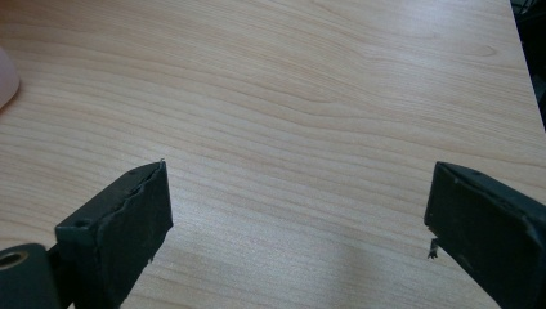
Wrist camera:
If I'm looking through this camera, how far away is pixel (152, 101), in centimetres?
15.4

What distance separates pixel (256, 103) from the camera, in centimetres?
15.9

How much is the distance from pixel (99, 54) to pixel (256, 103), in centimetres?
10.1

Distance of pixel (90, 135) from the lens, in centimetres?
14.0

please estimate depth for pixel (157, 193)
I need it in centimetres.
8.1

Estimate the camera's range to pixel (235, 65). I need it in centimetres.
17.3

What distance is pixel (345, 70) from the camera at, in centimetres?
17.9

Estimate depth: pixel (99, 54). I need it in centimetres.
16.8

